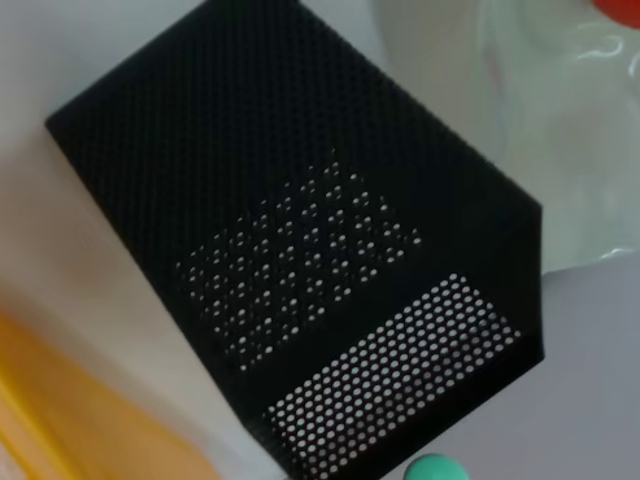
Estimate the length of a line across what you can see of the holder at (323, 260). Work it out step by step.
Actual size ≈ 7.1 cm
Edges: (176, 325), (446, 127)
Apparent size = √((446 - 176)² + (325 - 127)²) = 335 px
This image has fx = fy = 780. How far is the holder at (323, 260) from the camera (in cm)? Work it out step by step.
Distance from the camera = focal length · actual size / apparent size = 780 · 7.1 / 335 = 16.5 cm
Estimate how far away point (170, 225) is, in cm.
17.9
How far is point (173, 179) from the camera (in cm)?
18.6
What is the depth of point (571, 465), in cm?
39.0
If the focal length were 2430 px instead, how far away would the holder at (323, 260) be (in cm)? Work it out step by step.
Distance from the camera = focal length · actual size / apparent size = 2430 · 7.1 / 335 = 51.5 cm
